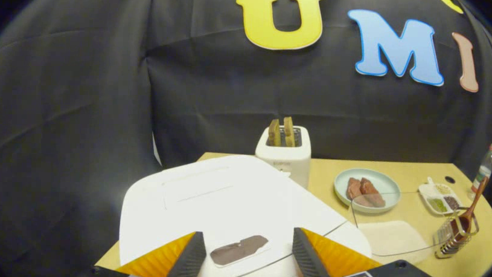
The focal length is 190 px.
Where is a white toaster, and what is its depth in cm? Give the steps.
Position in the image: (288, 159)
Opposite edges: (255, 153), (310, 157)
Span in the image = √((310 − 255)² + (157 − 153)²) = 55 px
Real span ≈ 12.3 cm
Distance = focal length × real span ÷ span in the image = 190 × 12.3 ÷ 55 = 42.5 cm
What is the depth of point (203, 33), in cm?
62.8
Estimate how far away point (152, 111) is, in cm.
89.7
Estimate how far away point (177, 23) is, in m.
0.63
